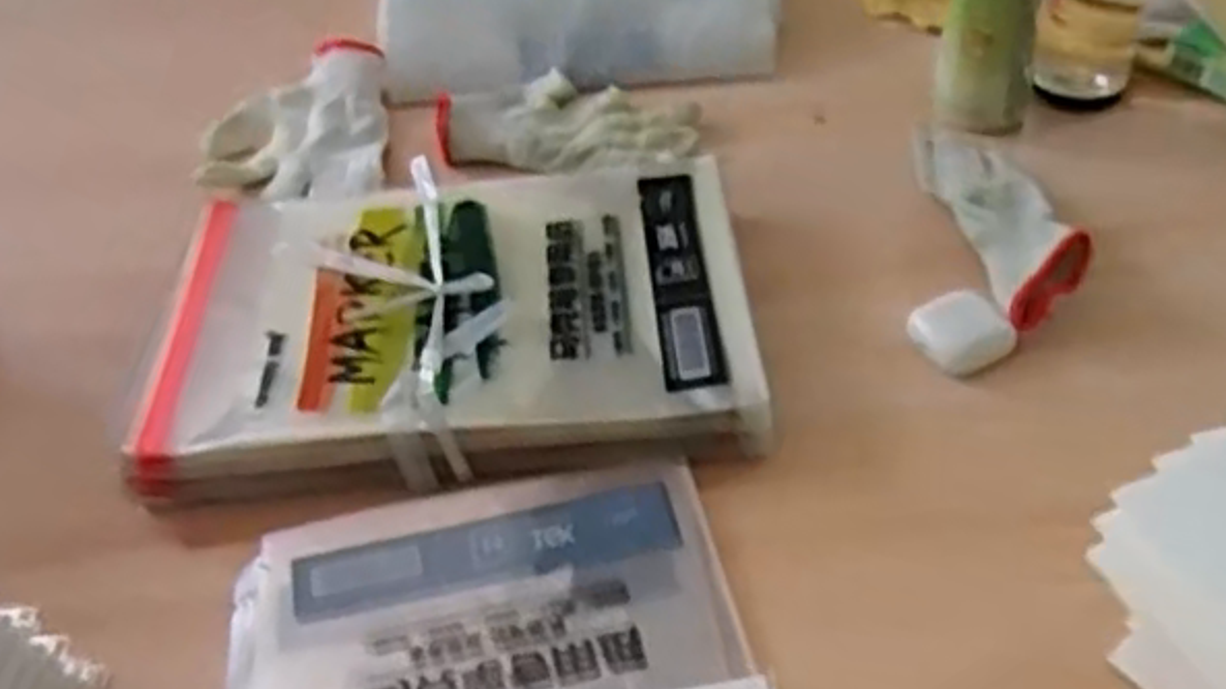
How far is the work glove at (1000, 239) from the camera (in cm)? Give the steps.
Opposite edges: (921, 130), (1069, 293)
Actual size ≈ 13.4 cm
Apparent size = √((1069 - 921)² + (293 - 130)²) = 220 px
Focal length ≈ 1190 px
Depth = focal length · actual size / apparent size = 1190 · 13.4 / 220 = 72.5 cm
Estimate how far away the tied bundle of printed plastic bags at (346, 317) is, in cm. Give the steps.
Opposite edges: (125, 431), (765, 374)
Actual size ≈ 37.1 cm
Apparent size = √((765 - 125)² + (431 - 374)²) = 643 px
Depth = focal length · actual size / apparent size = 1190 · 37.1 / 643 = 68.7 cm
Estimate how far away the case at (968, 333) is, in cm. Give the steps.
Opposite edges: (936, 296), (987, 368)
Actual size ≈ 4.9 cm
Apparent size = √((987 - 936)² + (368 - 296)²) = 88 px
Depth = focal length · actual size / apparent size = 1190 · 4.9 / 88 = 66.3 cm
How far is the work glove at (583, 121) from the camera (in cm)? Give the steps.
Opposite edges: (434, 129), (700, 111)
Actual size ≈ 19.1 cm
Apparent size = √((700 - 434)² + (129 - 111)²) = 267 px
Depth = focal length · actual size / apparent size = 1190 · 19.1 / 267 = 85.1 cm
